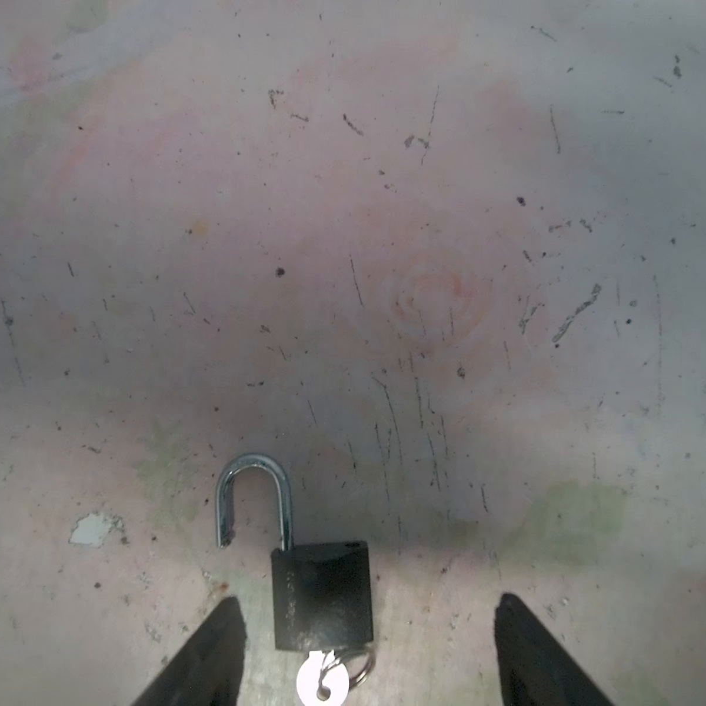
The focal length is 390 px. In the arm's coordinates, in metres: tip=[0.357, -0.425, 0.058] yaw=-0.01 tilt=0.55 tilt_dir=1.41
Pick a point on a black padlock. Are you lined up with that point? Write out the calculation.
Black padlock: pixel (322, 596)
Going straight down, the gripper lands at: (351, 560)
Offset right in the image ≈ -0.009 m
Offset up in the image ≈ -0.009 m
Image right, in the arm's axes = (cos(yaw), sin(yaw)) = (cos(-0.01), sin(-0.01)) = (1.000, -0.010)
Image up, in the arm's axes = (-sin(yaw), cos(yaw)) = (0.010, 1.000)
Move = offset right × image right + offset up × image up = -0.009 × (1.000, -0.010) + (-0.009) × (0.010, 1.000) = (-0.009, -0.009) m
Target = tip + move = (0.357, -0.425) + (-0.009, -0.009) = (0.348, -0.434) m
Length of the move = √((-0.009)² + (-0.009)²) = 0.013 m
Lined up (within 0.02 m)? 0.013 < 0.02, so yes
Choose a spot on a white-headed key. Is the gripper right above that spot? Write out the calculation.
White-headed key: pixel (322, 683)
Going straight down, the gripper lands at: (351, 560)
Offset right in the image ≈ -0.009 m
Offset up in the image ≈ -0.039 m
Image right, in the arm's axes = (cos(yaw), sin(yaw)) = (cos(-0.01), sin(-0.01)) = (1.000, -0.010)
Image up, in the arm's axes = (-sin(yaw), cos(yaw)) = (0.010, 1.000)
Move = offset right × image right + offset up × image up = -0.009 × (1.000, -0.010) + (-0.039) × (0.010, 1.000) = (-0.009, -0.039) m
Target = tip + move = (0.357, -0.425) + (-0.009, -0.039) = (0.348, -0.464) m
Length of the move = √((-0.009)² + (-0.039)²) = 0.040 m
Lined up (within 0.02 m)? 0.040 ≥ 0.02, so no
